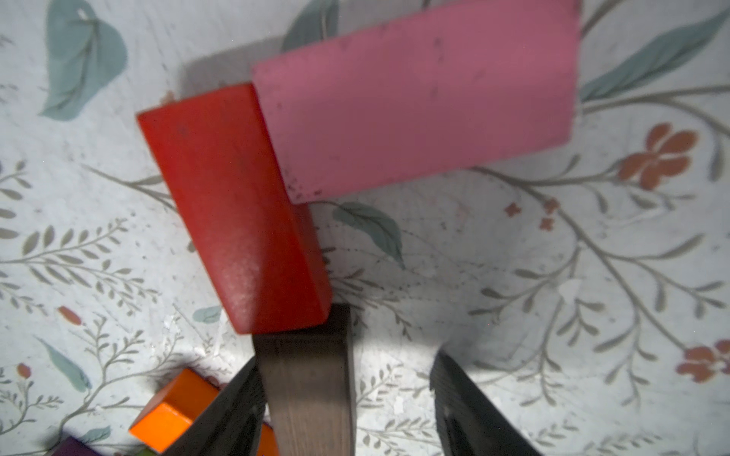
Input: To aim at the red block @ (237, 209), where should the TCP go, across and up or down (m)? Round it. Reply in plain English.
Output: Translate 0.03 m left and 0.06 m up.
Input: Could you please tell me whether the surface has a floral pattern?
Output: Yes, the surface is decorated with flowers, leaves and stems.
Input: gripper to the dark brown block @ (312, 390): go left or go right? Reply in plain English.
Output: Easy: left.
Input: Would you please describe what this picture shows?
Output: Several coloured blocks, including pink, red, dark brown and orange ones, lie on a pale floral surface, with the dark fingers of a gripper at the bottom edge.
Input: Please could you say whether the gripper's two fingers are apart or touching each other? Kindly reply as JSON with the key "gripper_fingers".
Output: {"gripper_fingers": "apart"}
Input: Which way is the pink block @ (418, 103) from the hand, and how far along each of the hand's axes (m)? Round it. Reply in plain English.
Output: Approximately 0.01 m right, 0.09 m up and 0.01 m back.
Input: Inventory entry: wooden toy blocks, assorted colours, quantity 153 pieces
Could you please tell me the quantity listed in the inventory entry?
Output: 153 pieces
Input: How far back from the lens is the red block @ (237, 209) (m)? Round it. Reply in plain English.
Output: Close to 0.06 m.
